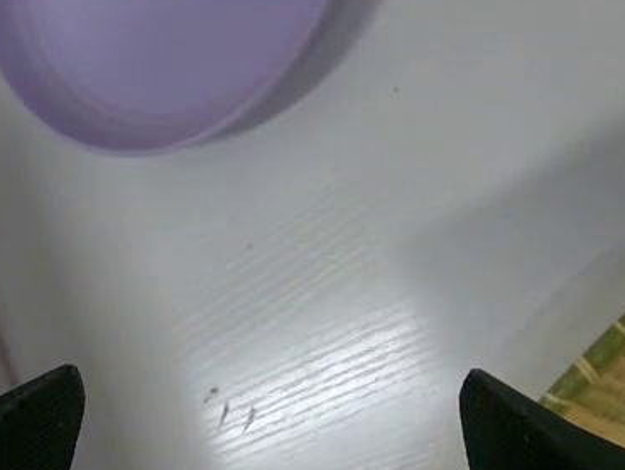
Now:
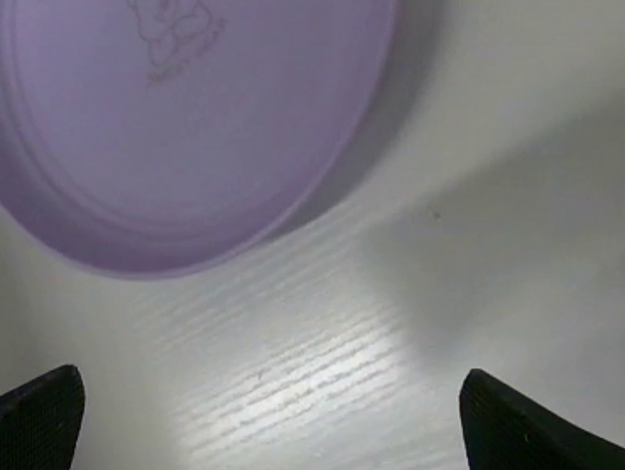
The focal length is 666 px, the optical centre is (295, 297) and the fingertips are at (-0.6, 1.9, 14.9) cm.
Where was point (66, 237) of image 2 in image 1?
[80, 128]
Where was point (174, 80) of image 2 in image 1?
out of view
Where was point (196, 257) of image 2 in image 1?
[187, 134]
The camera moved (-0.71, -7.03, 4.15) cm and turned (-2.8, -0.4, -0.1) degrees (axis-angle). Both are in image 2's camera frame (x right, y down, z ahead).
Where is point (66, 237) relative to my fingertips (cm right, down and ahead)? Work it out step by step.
In image 1: (80, 128)
Lens distortion: small
Without the rotation = (80, 128) rotated by (2.8, 0.4, 0.1) degrees = (83, 93)
Disparity in y = 93 - 237 = -144 px
Pixels from centre = 93 - 297 = -204 px
Depth = (focal length * move down - pixels from centre * move ahead) / disparity = (666 * (-7.03) - (-204) * 4.15) / (-144) = (-4681.98 - (-846.6)) / (-144) = -3835.38 / (-144) = 26.6 cm
Right of the camera = (x - centre x) * depth / focal length = (66 - 295) * 26.6 / 666 = -9.1 cm
Down from the camera = (y - centre y) * depth / focal length = (237 - 297) * 26.6 / 666 = -2.4 cm
Offset = (right, down, depth) - fingertips = (-9.1, -2.4, 26.6) - (-0.6, 1.9, 14.9) = (-8.5, -4.3, 11.7) cm
Would closing now pinch that exact spot? no
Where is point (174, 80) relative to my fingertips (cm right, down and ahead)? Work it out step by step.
In image 1: out of view, so can't triangulate
Estimated depth ≈ 25.4 cm
Right of the camera = (x - centre x) * depth / focal length = (174 - 295) * 25.4 / 666 = -4.6 cm
Down from the camera = (y - centre y) * depth / focal length = (80 - 297) * 25.4 / 666 = -8.3 cm
Offset = (right, down, depth) - fingertips = (-4.6, -8.3, 25.4) - (-0.6, 1.9, 14.9) = (-4.0, -10.2, 10.5) cm
Would closing now pinch that exact spot? no
